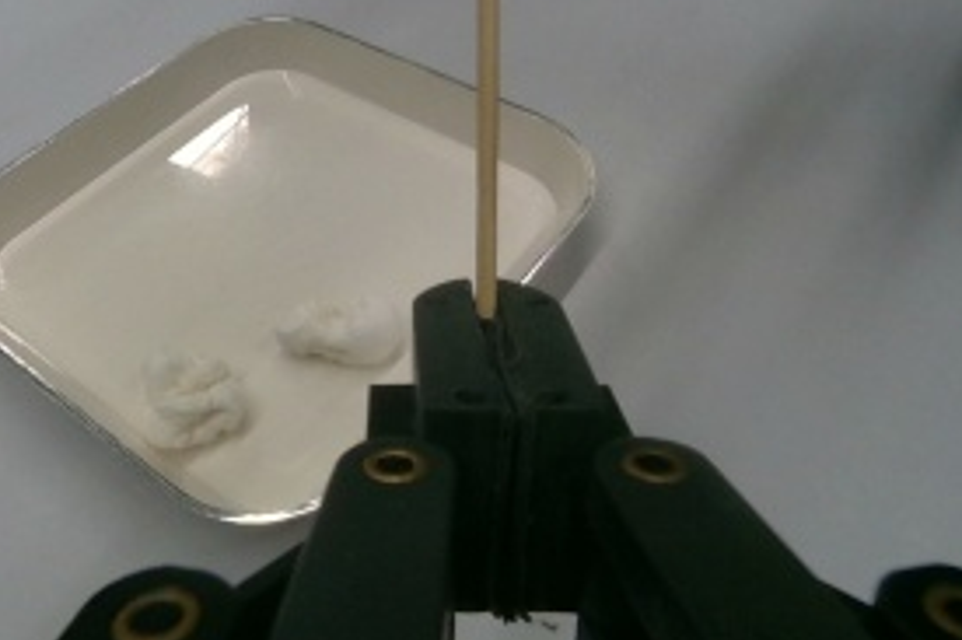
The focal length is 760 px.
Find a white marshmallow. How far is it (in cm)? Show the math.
Location: (344, 330)
Edge pixels: (341, 302), (341, 361)
Apparent size = 361 - 302 = 59 px
Real size: about 1.6 cm
Distance = focal length * real size / apparent size = 760 * 1.6 / 59 = 20.6 cm
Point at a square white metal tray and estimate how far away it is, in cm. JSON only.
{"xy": [257, 187], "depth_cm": 24.2}
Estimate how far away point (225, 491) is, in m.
0.179
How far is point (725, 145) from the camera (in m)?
0.248
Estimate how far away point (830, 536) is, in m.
0.168
